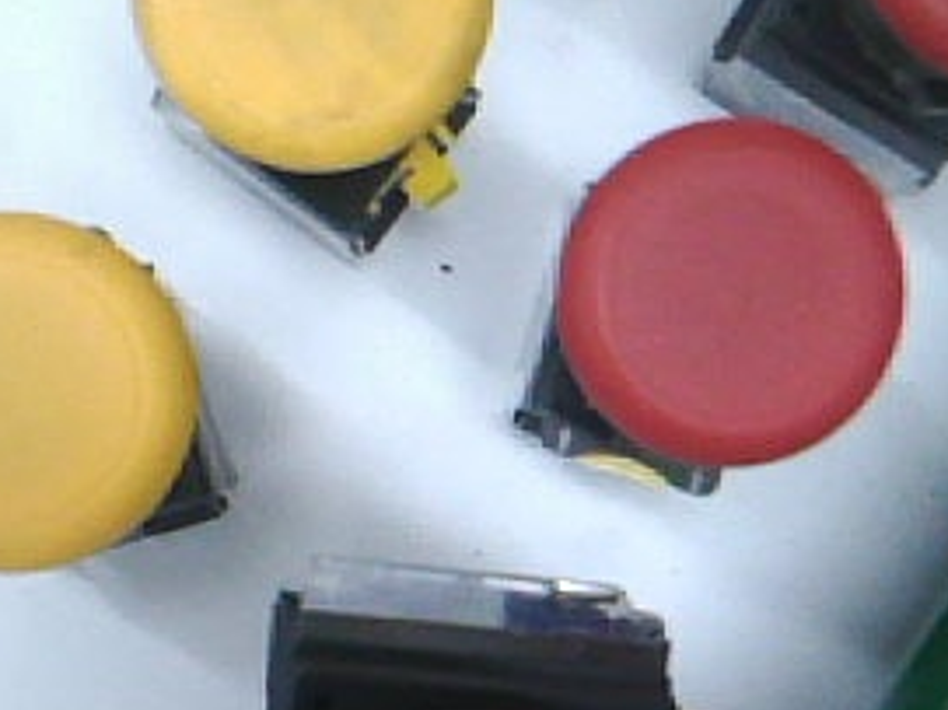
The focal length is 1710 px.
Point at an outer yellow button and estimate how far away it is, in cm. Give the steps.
Position in the image: (8, 365)
Endpoints: (10, 215), (10, 568)
Size in pixels = 568 - 215 = 353 px
Actual size ≈ 3.7 cm
Depth = focal length · actual size / size in pixels = 1710 · 3.7 / 353 = 17.9 cm
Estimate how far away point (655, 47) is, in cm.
25.9
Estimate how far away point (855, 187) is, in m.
0.19
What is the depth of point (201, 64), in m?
0.18
